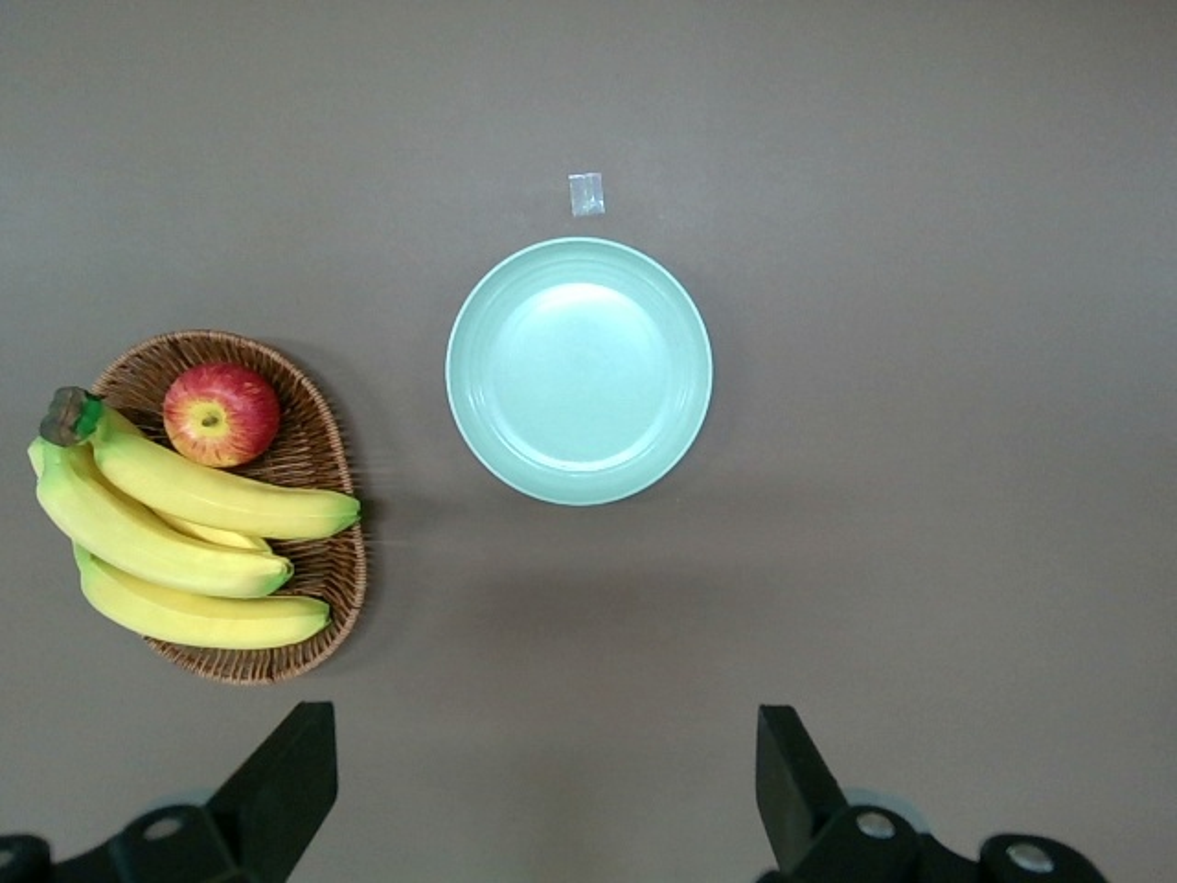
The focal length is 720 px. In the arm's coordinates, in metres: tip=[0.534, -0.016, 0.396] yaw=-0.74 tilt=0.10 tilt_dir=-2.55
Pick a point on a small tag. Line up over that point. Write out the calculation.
Small tag: pixel (587, 192)
Spot straight below the gripper: (593, 433)
Gap right in the image ≈ -0.002 m
Gap up in the image ≈ 0.180 m
Image right, in the arm's axes = (cos(yaw), sin(yaw)) = (cos(-0.74), sin(-0.74)) = (0.738, -0.674)
Image up, in the arm's axes = (-sin(yaw), cos(yaw)) = (0.674, 0.738)
Move = gap right × image right + gap up × image up = -0.002 × (0.738, -0.674) + 0.180 × (0.674, 0.738) = (0.120, 0.134) m
Goal = tip + move = (0.534, -0.016) + (0.120, 0.134) = (0.654, 0.118) m
Distance to move = √(0.120² + 0.134²) = 0.180 m
Lined up before moving (within 0.02 m)? 0.180 ≥ 0.02, so no
